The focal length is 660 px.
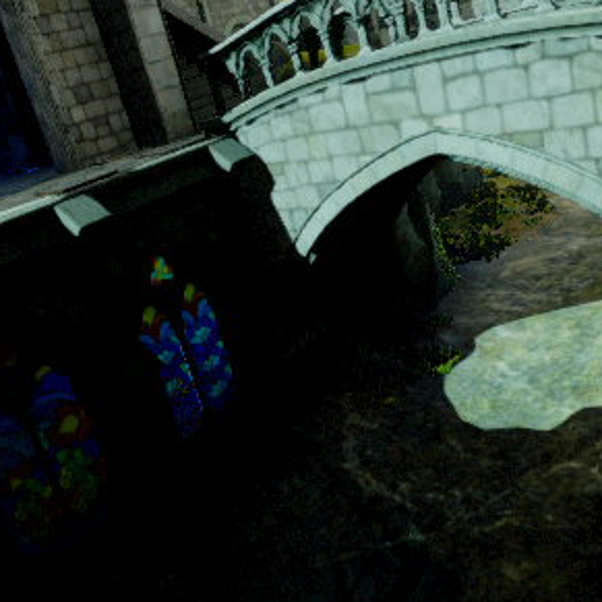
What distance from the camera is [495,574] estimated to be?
9.61 m

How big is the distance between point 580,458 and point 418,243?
6259 mm

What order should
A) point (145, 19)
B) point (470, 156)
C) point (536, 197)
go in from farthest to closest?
point (536, 197) → point (145, 19) → point (470, 156)

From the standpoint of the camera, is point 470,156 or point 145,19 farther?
point 145,19

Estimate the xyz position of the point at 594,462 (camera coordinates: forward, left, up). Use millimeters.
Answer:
(10817, -4671, -2558)

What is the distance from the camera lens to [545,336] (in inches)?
578

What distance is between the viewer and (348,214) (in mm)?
11457

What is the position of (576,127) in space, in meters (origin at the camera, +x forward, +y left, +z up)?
(8.53, -3.48, 2.22)

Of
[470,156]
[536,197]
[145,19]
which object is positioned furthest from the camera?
[536,197]

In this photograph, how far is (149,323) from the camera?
1922 centimetres

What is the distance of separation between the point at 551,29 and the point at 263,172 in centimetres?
554

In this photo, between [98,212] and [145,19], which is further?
[145,19]

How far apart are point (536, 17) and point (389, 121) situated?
2589mm

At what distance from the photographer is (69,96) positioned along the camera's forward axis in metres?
12.6

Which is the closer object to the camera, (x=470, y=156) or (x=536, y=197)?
(x=470, y=156)

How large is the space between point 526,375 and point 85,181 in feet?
30.7

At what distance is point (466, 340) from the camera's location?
15545mm

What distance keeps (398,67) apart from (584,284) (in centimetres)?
914

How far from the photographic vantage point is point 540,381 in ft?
44.1

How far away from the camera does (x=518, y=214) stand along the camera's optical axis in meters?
22.6

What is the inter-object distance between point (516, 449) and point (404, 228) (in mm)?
5668

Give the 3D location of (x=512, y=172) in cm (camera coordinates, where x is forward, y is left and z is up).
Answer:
(933, -292, 180)

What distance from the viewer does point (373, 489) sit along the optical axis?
11425mm
